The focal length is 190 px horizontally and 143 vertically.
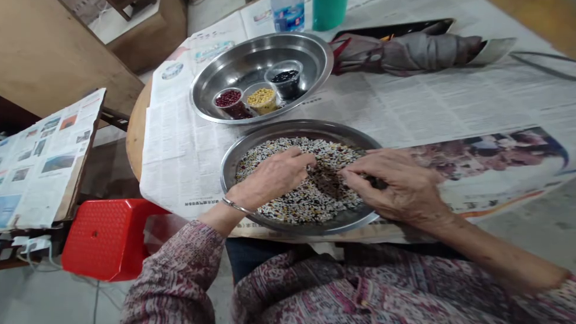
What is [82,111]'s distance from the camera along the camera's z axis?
0.67 meters

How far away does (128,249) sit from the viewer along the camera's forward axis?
418 millimetres

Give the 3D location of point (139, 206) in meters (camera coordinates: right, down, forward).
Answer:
(-0.436, 0.192, 0.470)

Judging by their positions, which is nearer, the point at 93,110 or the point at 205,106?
the point at 205,106

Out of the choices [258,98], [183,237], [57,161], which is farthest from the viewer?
[57,161]

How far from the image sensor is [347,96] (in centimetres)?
42.8

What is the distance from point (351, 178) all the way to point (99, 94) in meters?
1.20

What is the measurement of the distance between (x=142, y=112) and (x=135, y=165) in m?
0.26

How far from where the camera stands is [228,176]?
353mm

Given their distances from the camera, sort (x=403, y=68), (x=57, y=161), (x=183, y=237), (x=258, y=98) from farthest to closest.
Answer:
(x=57, y=161) → (x=403, y=68) → (x=258, y=98) → (x=183, y=237)

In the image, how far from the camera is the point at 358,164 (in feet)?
1.03

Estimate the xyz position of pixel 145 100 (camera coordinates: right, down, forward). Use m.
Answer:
(-0.457, -0.285, 0.515)

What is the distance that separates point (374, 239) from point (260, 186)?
194 mm

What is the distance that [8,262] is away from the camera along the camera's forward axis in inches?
27.99

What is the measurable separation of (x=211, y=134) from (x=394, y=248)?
0.41 metres

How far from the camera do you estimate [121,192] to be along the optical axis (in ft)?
3.12

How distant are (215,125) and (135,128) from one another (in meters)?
0.30

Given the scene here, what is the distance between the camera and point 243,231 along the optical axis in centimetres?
34.1

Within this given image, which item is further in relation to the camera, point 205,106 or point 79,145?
point 79,145

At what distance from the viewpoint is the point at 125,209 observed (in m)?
0.45

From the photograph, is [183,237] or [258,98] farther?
[258,98]

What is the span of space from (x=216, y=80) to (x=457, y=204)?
0.49 metres

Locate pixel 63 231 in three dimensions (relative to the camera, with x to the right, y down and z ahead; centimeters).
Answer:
(-96.0, 43.5, 53.5)
